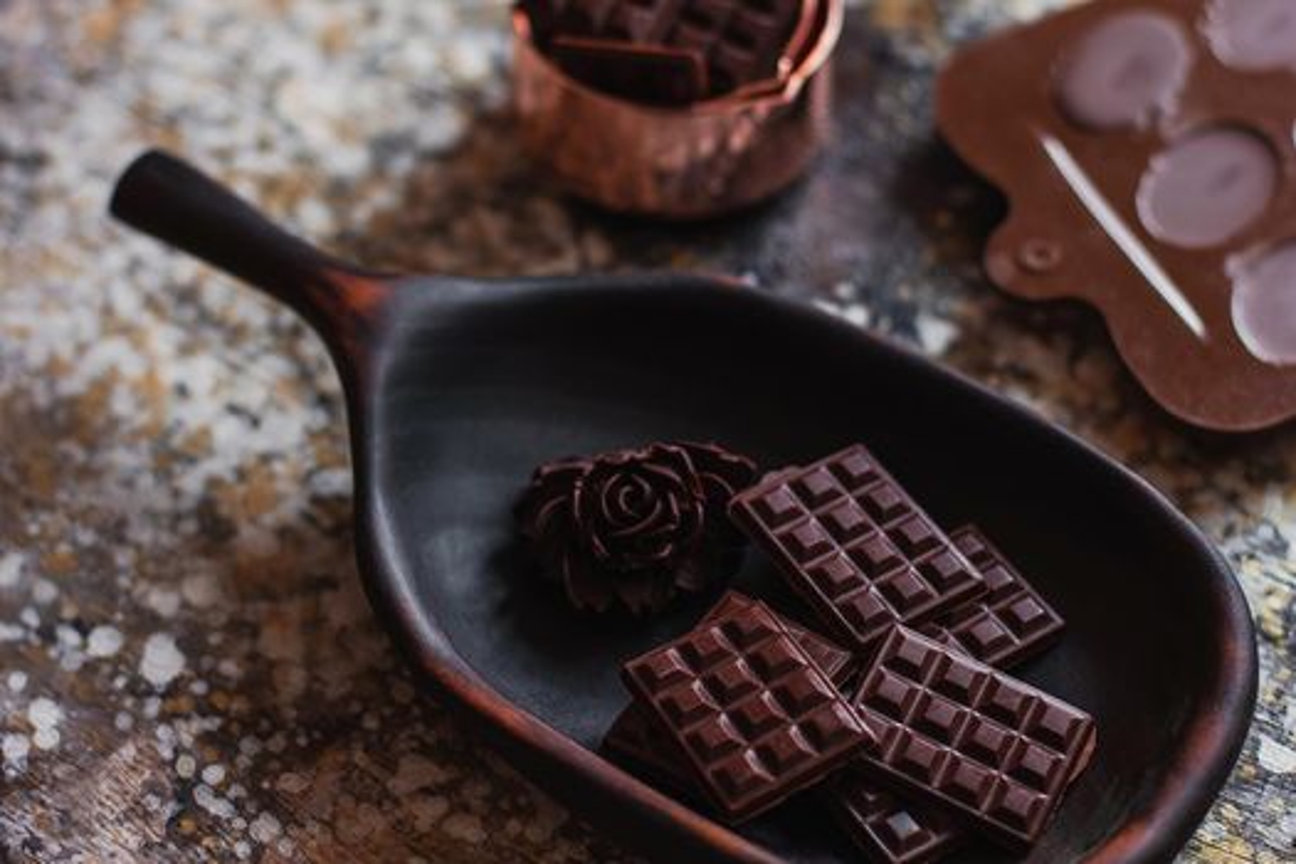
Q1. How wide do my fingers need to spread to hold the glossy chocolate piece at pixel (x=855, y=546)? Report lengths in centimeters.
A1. 2.6

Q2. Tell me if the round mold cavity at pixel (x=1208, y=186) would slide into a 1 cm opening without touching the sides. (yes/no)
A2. no

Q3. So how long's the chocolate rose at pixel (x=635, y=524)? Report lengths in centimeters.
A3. 4.0

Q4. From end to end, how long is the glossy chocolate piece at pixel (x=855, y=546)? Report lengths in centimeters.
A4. 4.0

